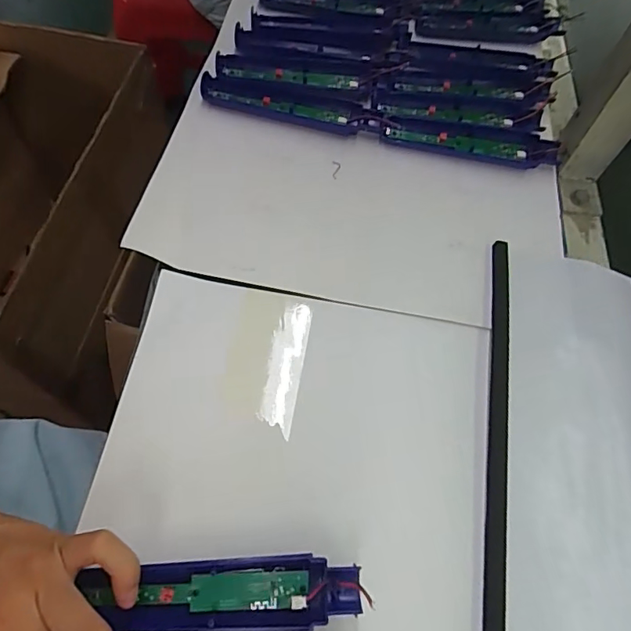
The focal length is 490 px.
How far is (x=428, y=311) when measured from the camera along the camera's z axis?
0.396 m

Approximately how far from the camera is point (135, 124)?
2.771 ft

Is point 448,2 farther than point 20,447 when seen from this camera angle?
Yes

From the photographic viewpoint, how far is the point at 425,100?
504 millimetres

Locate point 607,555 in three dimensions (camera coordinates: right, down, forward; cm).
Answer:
(19.4, 15.9, 32.0)

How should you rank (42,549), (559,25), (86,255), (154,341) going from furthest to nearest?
(86,255)
(559,25)
(154,341)
(42,549)

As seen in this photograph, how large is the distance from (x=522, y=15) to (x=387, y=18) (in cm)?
18.3

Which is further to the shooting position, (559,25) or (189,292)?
(559,25)

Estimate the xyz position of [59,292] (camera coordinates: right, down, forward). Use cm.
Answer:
(-41.1, -3.7, 78.7)

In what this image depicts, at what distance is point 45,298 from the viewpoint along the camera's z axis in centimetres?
77.7

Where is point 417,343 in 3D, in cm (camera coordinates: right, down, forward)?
(8.1, 2.2, 38.3)

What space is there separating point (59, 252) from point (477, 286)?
66.7 cm

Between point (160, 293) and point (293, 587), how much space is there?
0.226m

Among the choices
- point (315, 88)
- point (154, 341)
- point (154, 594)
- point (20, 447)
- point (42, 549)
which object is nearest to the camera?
point (42, 549)

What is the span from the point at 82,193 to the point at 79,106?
0.324 metres

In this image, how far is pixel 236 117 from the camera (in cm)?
47.4

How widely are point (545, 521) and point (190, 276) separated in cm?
31.2

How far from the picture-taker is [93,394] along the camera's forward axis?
0.784 m

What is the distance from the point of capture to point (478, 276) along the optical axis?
0.415m

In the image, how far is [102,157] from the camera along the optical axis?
0.810 meters

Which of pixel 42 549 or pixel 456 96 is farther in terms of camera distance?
pixel 456 96

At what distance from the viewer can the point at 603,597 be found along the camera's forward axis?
12.11 inches

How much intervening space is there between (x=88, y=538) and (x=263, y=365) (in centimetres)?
16.3
